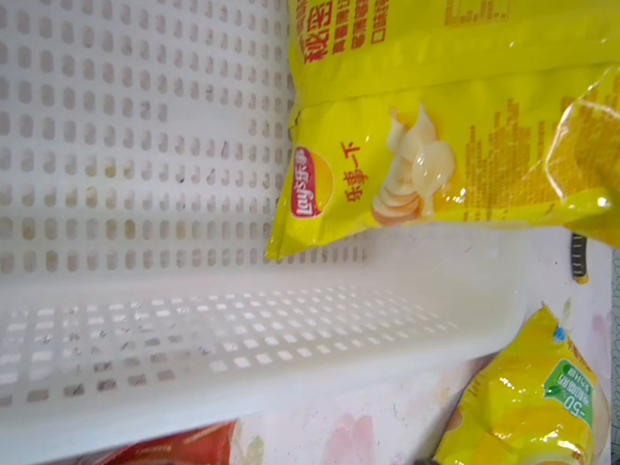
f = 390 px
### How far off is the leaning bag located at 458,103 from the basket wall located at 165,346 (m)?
Looks like 0.173 m.

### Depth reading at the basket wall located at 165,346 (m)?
0.169 m.

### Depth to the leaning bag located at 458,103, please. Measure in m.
About 0.197 m from the camera.

